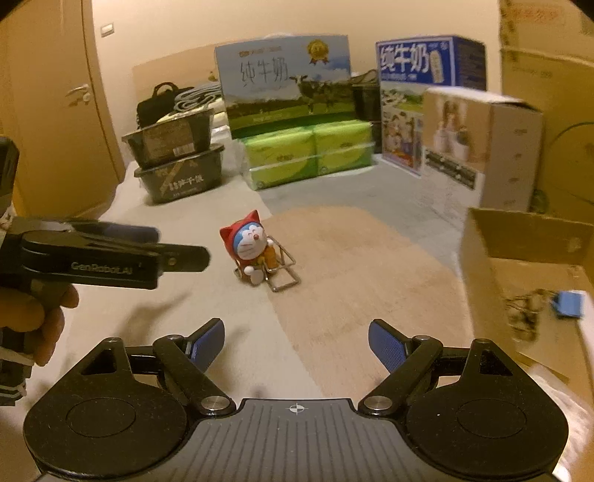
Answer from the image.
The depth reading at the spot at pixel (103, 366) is 0.067 m.
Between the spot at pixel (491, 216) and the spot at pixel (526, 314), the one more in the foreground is the spot at pixel (526, 314).
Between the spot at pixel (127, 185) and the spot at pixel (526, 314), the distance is 0.966 m.
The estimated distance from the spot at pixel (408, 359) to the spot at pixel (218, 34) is 1.795 m.
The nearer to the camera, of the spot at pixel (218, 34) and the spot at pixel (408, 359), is the spot at pixel (408, 359).
